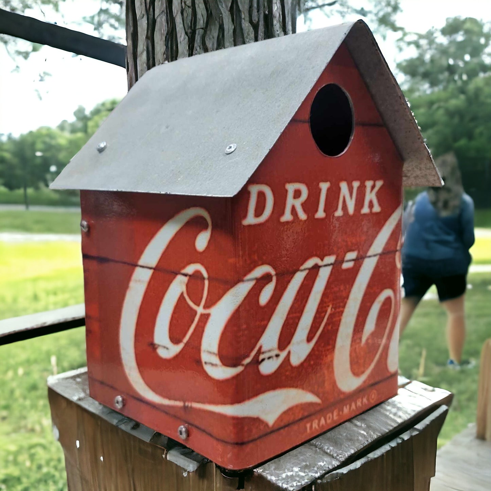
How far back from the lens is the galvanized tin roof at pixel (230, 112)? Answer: ~16.3 in
